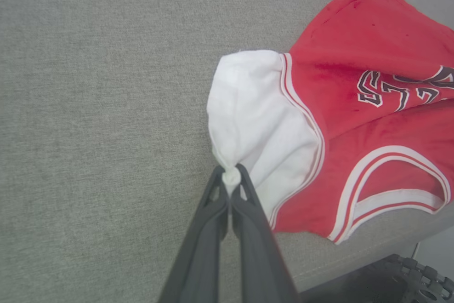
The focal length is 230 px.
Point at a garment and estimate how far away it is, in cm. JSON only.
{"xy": [363, 120], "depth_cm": 20.8}
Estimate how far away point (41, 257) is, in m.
0.14
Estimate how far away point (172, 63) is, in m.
0.20
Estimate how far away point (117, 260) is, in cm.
15.4
